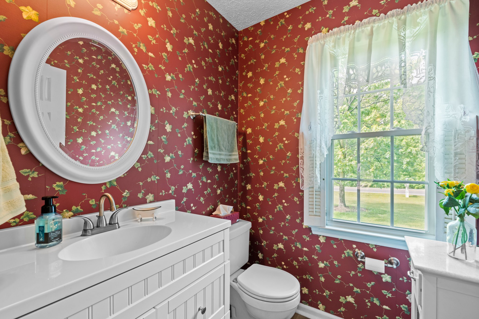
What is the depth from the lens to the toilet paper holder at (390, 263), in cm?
127.4
